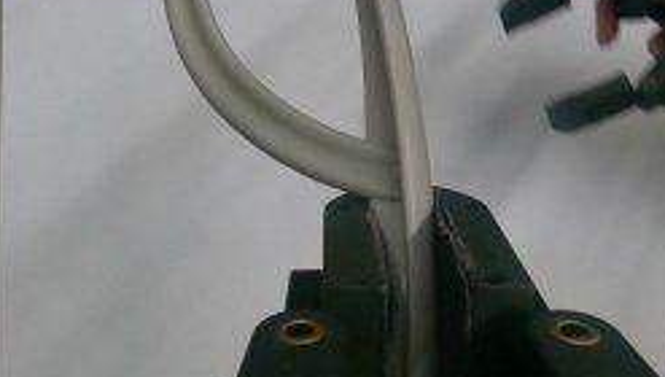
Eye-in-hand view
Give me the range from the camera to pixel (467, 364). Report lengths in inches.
approximately 3.0 inches
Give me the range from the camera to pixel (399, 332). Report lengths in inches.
approximately 3.6 inches
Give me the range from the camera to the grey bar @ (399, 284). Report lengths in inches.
approximately 3.7 inches
